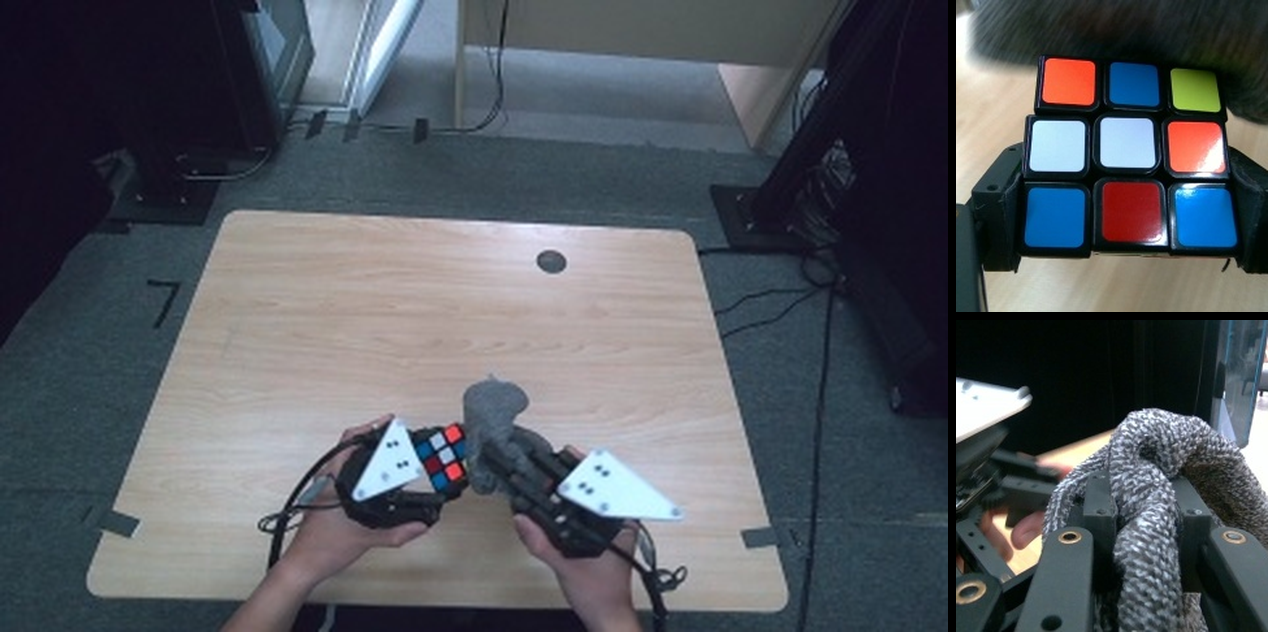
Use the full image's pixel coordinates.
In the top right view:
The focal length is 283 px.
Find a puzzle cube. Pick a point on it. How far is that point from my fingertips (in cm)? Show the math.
Where the fingertips would meet: at (1112, 174), depth ≈ 11.4 cm
Puzzle cube: at (1128, 156), depth ≈ 8.3 cm
Ahead = object depth - fingertip depth = 8.3 - 11.4 = -3.1 cm
Right of the fingertips ≈ 0.2 cm
Down from the fingertips ≈ -0.7 cm
Total distance = √(ahead² + right² + down²) = √((-3.1)² + 0.2² + (-0.7)²) = 3.2 cm
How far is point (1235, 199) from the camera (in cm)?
7.8
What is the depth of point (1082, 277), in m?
0.178
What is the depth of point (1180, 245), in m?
0.075
